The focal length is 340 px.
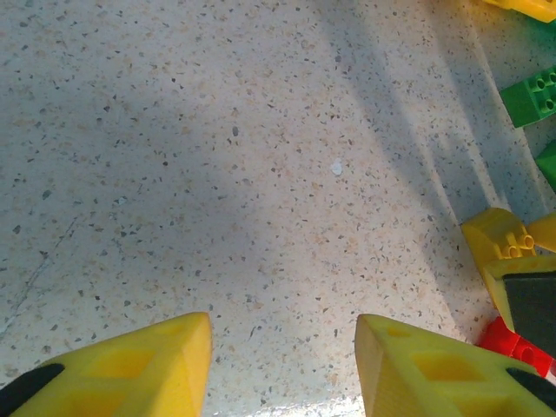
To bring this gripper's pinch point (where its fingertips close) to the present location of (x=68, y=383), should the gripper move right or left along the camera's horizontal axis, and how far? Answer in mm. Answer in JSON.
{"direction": "left", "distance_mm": 37}

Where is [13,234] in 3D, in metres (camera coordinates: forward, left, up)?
(0.146, 0.116, -0.011)

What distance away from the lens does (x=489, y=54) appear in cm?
25.9

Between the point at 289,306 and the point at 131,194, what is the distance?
100 mm

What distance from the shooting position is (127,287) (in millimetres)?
158

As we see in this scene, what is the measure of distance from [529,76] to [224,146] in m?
0.26

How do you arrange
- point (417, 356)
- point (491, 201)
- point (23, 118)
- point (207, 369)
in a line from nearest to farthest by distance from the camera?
point (417, 356), point (207, 369), point (23, 118), point (491, 201)

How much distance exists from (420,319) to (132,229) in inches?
6.87

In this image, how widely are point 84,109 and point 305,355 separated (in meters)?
0.17

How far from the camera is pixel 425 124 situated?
9.02 inches

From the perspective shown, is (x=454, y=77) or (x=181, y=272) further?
(x=454, y=77)

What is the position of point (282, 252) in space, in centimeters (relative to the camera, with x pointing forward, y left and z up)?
(18.5, -0.3, -2.4)

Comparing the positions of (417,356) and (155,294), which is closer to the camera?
(417,356)

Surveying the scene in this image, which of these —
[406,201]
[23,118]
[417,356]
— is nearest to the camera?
[417,356]

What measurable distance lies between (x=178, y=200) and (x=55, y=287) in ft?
0.22

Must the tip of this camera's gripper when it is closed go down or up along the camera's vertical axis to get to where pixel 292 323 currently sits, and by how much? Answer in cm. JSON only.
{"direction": "down", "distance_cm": 2.8}

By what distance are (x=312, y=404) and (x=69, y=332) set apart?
0.13 m

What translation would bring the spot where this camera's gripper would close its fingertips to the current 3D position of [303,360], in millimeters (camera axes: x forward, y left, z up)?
(88, -13, -47)

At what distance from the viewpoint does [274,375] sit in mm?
175

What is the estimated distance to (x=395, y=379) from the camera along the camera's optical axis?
0.06 meters

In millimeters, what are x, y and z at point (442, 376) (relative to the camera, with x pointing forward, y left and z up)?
(70, -35, -35)

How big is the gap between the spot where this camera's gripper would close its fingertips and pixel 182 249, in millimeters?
91

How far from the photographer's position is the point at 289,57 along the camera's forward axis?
0.663ft

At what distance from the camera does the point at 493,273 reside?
19.3 cm

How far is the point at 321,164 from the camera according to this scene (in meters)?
0.20

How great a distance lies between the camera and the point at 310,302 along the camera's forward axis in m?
0.19

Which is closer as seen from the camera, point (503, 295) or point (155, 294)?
point (155, 294)
